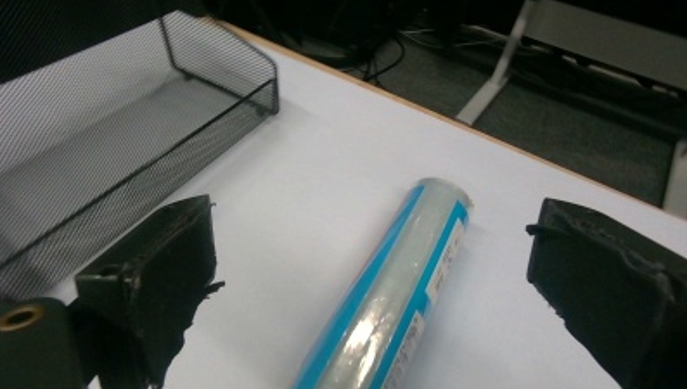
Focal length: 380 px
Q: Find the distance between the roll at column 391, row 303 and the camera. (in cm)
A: around 24.0 cm
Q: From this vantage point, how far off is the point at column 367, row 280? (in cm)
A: around 25.5 cm
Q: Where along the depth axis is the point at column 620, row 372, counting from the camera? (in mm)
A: around 68 mm
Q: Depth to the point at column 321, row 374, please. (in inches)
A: around 8.3 in
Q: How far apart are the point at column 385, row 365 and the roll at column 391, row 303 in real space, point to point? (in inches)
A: around 1.5 in
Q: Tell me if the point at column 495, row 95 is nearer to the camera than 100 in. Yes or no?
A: yes
